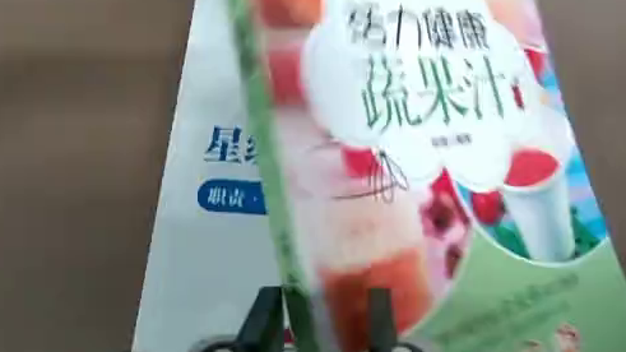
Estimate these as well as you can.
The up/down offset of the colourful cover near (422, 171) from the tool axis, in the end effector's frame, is 0.038 metres up.
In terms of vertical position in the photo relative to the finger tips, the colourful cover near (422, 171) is further up.
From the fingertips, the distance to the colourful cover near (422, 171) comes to 0.067 metres.
